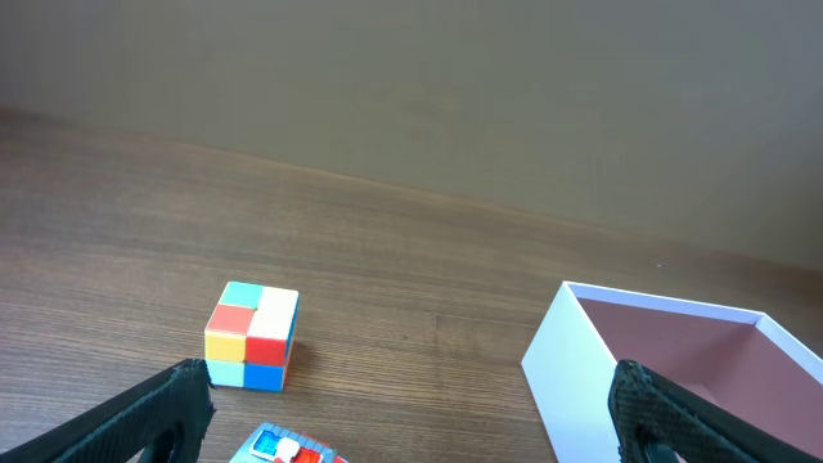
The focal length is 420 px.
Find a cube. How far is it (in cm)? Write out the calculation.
Pixel: (252, 322)
Edges: (240, 386), (257, 285)
Apparent span = √((257 - 240)² + (386 - 285)²) = 102 px
Physical span ≈ 6.7 cm
Depth = focal length × physical span / apparent span = 420 × 6.7 / 102 = 27.6 cm
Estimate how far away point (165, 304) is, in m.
0.322
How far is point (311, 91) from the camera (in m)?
0.550
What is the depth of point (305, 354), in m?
0.313
